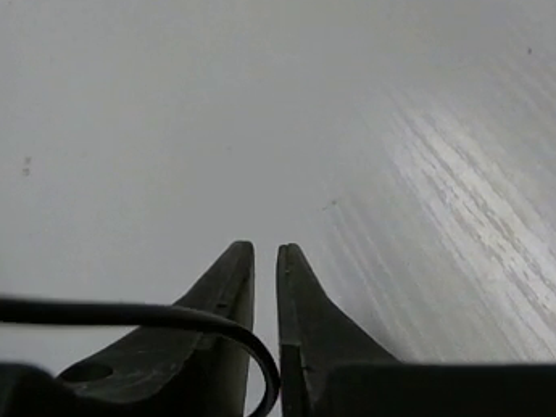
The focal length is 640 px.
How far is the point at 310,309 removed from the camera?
0.10 metres

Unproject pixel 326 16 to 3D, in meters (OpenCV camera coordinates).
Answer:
(0.017, -0.066, 0.214)

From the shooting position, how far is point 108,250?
226 millimetres

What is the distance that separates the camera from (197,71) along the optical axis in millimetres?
235

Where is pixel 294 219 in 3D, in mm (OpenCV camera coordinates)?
(5, 3, 194)

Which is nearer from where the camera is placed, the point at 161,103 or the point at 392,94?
the point at 392,94

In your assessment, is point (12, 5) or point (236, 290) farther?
point (12, 5)

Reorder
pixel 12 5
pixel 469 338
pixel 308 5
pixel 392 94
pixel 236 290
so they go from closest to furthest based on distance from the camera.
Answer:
pixel 236 290 → pixel 469 338 → pixel 392 94 → pixel 308 5 → pixel 12 5

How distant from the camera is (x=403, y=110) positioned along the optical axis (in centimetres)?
18.8

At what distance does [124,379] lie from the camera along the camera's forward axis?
73mm

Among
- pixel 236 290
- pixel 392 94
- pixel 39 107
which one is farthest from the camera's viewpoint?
pixel 39 107

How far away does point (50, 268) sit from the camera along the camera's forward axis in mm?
238

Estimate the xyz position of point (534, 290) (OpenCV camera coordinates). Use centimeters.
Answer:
(6.3, 2.0, 15.4)

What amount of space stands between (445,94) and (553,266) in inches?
2.31

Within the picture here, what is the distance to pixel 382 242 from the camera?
178mm

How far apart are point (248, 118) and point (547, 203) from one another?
10.1cm

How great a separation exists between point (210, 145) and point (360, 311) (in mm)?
82

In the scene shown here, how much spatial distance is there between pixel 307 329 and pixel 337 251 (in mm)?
91

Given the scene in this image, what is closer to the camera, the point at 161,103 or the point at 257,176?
the point at 257,176

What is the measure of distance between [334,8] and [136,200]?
97 mm

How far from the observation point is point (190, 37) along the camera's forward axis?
243mm

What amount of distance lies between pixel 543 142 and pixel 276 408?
0.10 m

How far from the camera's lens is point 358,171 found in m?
0.19
